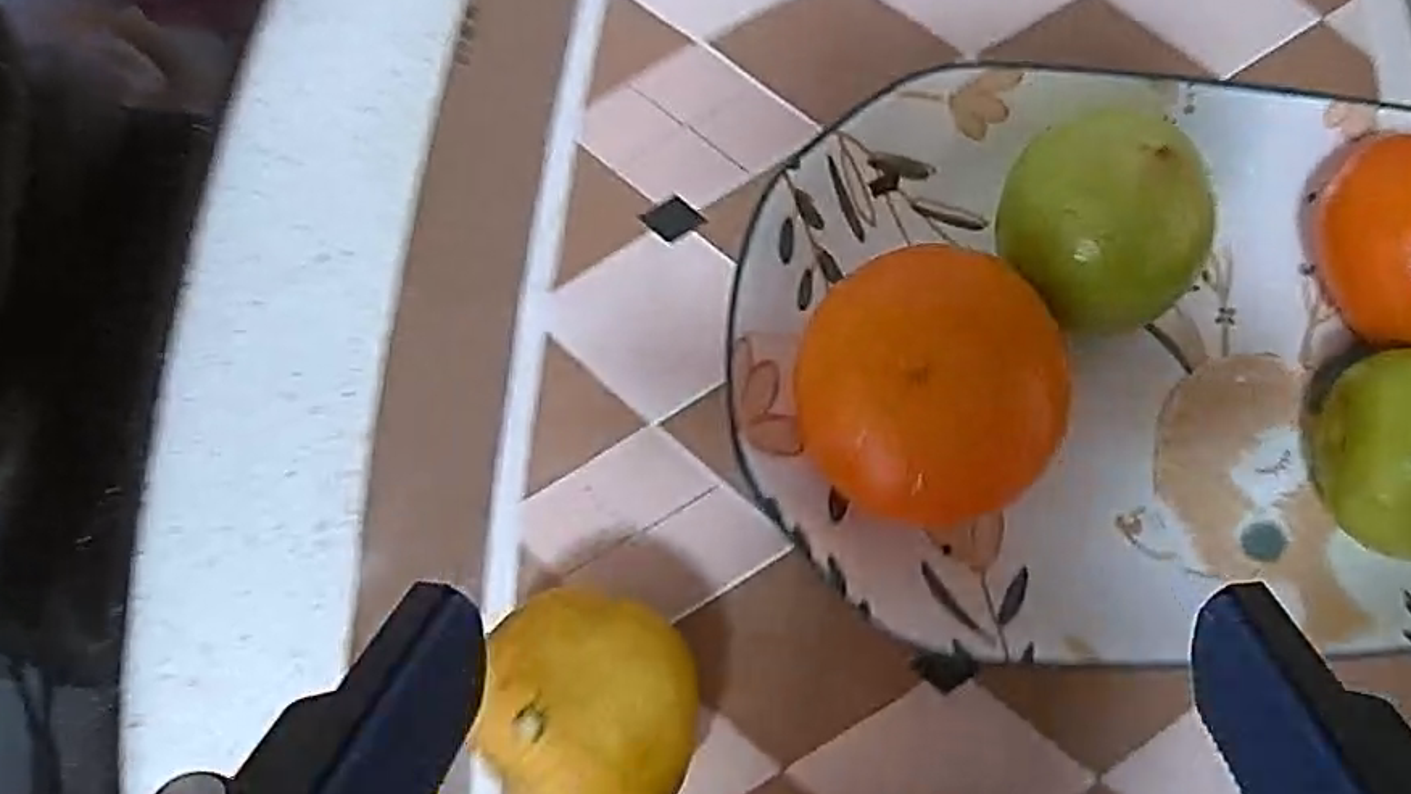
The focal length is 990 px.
(1) How wide must the gripper open to fit around the orange at 928,380?
Solution: ~0.061 meters
(2) Which object, the patterned white plate or the orange at 928,380, has more distance to the camera?
Solution: the patterned white plate
